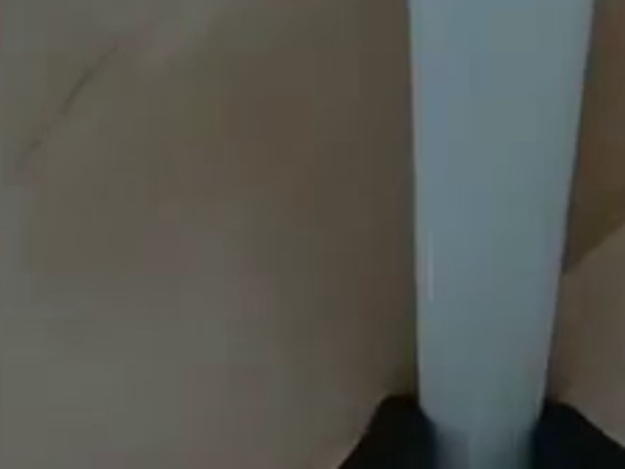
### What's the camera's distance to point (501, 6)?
7.7 centimeters from the camera.

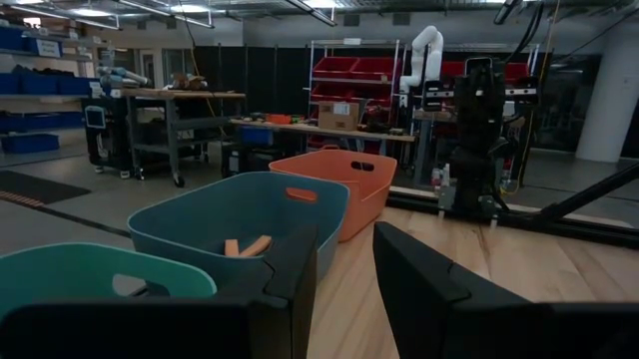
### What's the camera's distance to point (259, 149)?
312.1 centimeters from the camera.

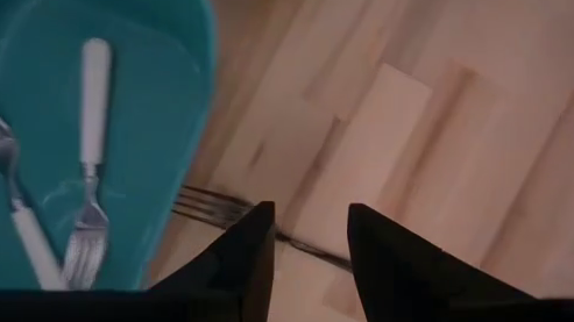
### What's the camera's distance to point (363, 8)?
26.7 centimeters from the camera.

